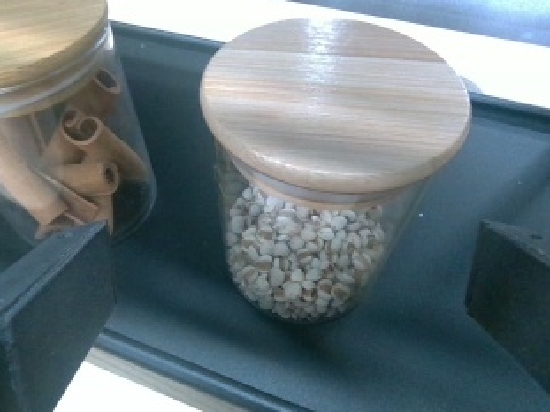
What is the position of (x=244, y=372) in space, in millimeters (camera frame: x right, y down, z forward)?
(-11, 59, 135)

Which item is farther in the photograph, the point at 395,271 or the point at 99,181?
the point at 395,271

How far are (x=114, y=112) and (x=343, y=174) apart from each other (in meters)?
0.093

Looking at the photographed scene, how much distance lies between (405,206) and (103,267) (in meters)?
0.079

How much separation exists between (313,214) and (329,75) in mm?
37

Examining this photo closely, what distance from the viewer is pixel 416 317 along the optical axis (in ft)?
0.498

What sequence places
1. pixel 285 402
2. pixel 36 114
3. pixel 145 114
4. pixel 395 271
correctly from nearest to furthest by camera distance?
1. pixel 36 114
2. pixel 285 402
3. pixel 395 271
4. pixel 145 114

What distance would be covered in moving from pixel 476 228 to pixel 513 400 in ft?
0.236

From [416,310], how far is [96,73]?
14.3 centimetres

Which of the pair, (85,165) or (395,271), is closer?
(85,165)

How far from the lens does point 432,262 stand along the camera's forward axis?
0.548 feet

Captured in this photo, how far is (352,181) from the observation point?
3.19 inches

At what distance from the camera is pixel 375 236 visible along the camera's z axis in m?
0.112

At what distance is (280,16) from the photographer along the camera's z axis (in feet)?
1.041

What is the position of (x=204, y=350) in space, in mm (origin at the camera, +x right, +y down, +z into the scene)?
(-26, 53, 139)

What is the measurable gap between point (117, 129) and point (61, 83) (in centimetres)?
3.2

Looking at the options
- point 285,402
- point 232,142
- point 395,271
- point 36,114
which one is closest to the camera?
point 232,142

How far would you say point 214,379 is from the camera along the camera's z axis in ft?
0.429

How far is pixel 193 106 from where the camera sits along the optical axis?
0.736 feet

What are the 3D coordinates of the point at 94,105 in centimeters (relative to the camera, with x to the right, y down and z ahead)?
(-5.9, -3.3, 12.3)

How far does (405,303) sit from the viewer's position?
155mm

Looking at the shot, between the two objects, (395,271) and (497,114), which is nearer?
(395,271)

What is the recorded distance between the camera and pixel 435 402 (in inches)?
5.26
